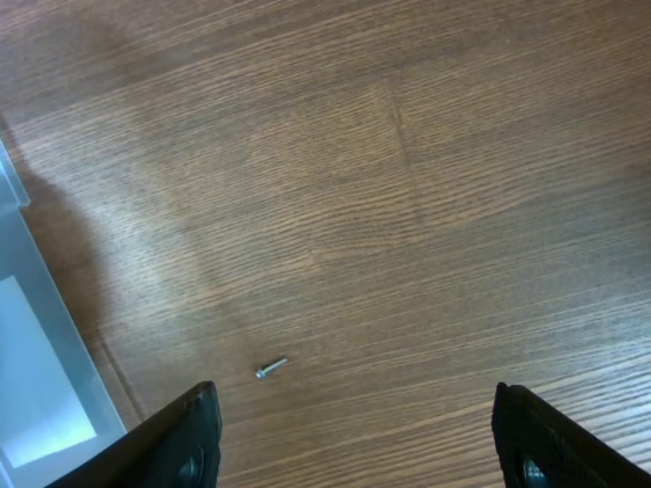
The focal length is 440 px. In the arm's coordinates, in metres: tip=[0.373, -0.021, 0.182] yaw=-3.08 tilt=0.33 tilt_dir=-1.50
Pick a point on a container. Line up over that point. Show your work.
Container: at (29, 419)
Spot straight below the gripper: (370, 267)
Error right in the image: about -0.234 m
Error up in the image: about -0.107 m
Image right, in the arm's axes = (cos(yaw), sin(yaw)) = (cos(-3.08), sin(-3.08)) = (-0.998, -0.062)
Image up, in the arm's axes = (-sin(yaw), cos(yaw)) = (0.062, -0.998)
Move = error right * image right + error up * image up = -0.234 * (-0.998, -0.062) + (-0.107) * (0.062, -0.998) = (0.227, 0.121) m
Target = tip + move = (0.373, -0.021) + (0.227, 0.121) = (0.600, 0.100) m
Distance to move = sqrt(0.227^2 + 0.121^2) = 0.257 m
Lined up before the move (within 0.02 m)? 0.257 >= 0.02, so no
